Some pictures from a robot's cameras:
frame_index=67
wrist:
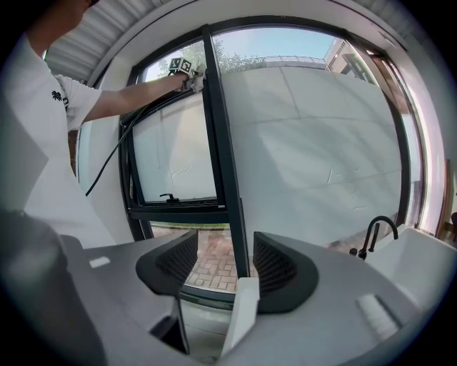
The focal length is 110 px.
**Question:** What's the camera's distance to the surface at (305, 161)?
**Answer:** approx. 0.484 m

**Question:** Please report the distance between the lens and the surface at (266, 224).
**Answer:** approx. 0.546 m

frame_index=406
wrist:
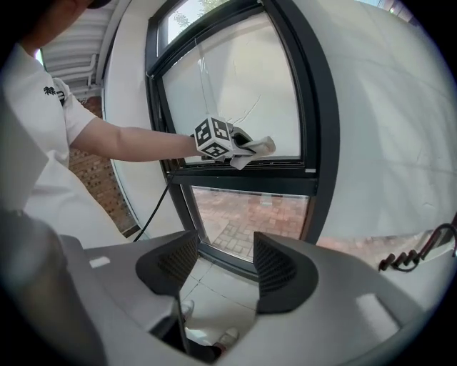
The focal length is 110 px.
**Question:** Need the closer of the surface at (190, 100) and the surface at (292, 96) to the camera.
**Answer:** the surface at (292, 96)

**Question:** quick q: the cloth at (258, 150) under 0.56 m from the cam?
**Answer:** yes

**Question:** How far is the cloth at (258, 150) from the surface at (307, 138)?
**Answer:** approx. 0.152 m

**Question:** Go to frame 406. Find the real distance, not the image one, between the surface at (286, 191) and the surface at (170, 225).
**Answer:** approx. 0.871 m

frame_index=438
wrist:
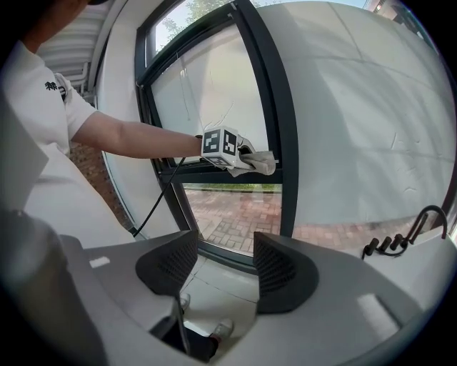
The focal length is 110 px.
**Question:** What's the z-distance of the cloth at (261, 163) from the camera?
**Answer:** approx. 0.322 m

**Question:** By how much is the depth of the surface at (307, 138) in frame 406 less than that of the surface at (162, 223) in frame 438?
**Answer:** 0.568 m

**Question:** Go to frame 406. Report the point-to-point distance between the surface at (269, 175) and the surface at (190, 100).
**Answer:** approx. 0.601 m

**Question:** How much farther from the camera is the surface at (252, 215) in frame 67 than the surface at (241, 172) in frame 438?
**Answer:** 0.187 m

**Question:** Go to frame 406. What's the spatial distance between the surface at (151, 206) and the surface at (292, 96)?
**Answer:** approx. 1.041 m

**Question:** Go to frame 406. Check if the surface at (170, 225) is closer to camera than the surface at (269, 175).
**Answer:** no

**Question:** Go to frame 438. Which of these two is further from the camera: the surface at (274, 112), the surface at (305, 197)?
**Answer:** the surface at (305, 197)

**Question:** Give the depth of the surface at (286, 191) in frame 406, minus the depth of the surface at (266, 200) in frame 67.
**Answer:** -0.175 m

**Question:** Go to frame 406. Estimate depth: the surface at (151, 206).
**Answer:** approx. 0.708 m

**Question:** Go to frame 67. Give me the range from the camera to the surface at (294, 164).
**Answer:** approx. 0.498 m

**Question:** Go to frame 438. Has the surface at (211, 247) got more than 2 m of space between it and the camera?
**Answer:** no

